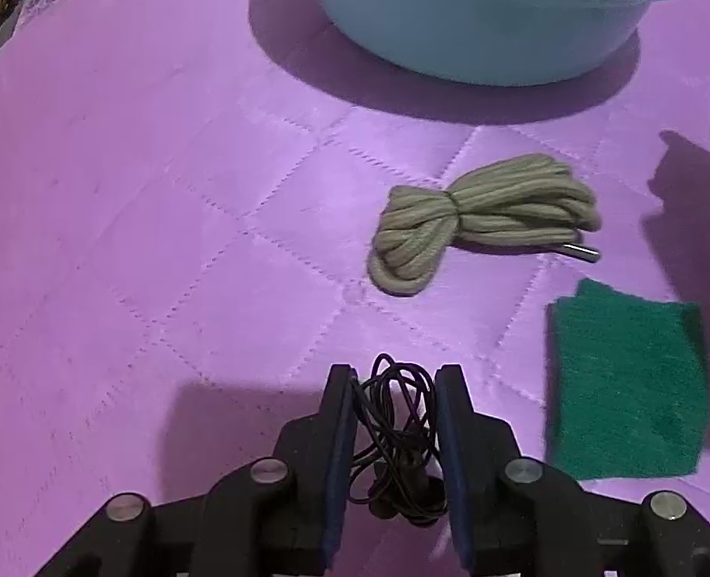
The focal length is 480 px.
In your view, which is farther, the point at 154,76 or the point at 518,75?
the point at 154,76

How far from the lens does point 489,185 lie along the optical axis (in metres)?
0.18

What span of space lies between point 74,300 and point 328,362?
0.389 ft

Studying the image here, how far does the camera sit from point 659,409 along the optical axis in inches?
5.70

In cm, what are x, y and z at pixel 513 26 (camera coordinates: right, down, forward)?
(6.5, -10.9, 17.0)

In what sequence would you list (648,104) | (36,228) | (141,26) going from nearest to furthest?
1. (36,228)
2. (648,104)
3. (141,26)

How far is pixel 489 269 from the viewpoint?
187mm

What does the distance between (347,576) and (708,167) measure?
0.865 feet

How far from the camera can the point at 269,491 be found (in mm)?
75

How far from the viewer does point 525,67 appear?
204 mm

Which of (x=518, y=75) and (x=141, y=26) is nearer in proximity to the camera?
(x=518, y=75)

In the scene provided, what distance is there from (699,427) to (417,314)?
0.393ft

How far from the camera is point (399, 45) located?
0.21m

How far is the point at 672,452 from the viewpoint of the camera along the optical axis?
0.14m

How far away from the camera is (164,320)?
182 millimetres

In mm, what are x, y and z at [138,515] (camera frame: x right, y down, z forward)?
(-37, 38, 68)

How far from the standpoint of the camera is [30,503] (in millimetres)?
148

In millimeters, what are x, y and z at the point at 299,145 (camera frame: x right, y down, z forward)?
(-27, -68, 220)

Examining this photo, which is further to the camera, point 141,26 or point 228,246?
point 141,26

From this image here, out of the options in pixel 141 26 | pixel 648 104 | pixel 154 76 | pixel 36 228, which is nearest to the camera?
pixel 36 228

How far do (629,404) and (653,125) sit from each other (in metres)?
0.17

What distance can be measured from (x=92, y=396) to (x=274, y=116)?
0.16m

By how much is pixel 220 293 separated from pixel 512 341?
11.6 cm
